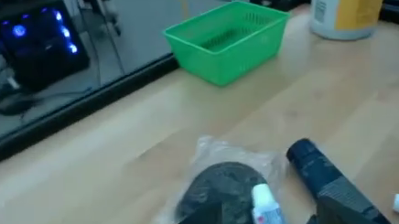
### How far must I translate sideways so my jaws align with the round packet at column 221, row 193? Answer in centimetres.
2.8 to the left

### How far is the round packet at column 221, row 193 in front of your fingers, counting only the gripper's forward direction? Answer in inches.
5.3

